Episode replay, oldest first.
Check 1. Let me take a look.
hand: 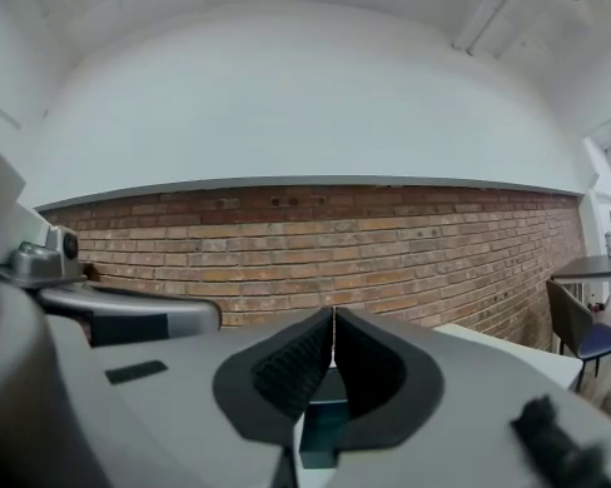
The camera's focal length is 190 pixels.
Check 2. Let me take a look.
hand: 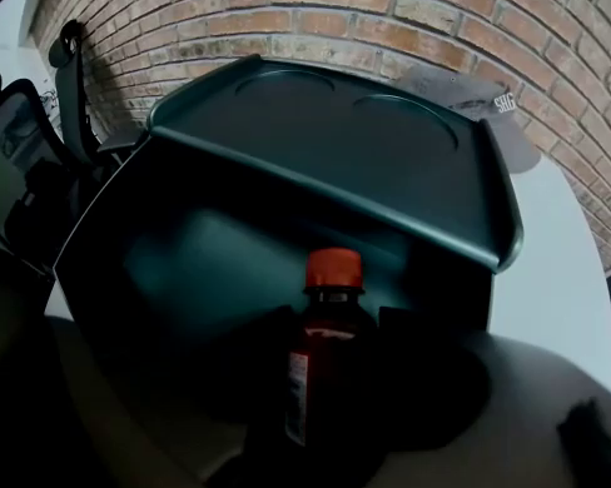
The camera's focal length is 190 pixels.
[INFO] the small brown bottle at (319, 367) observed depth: 8 centimeters
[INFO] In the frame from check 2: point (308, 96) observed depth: 12 centimeters
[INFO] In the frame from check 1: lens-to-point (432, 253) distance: 77 centimeters
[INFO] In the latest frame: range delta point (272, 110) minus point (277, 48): -18 centimeters
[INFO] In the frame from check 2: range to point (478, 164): 9 centimeters
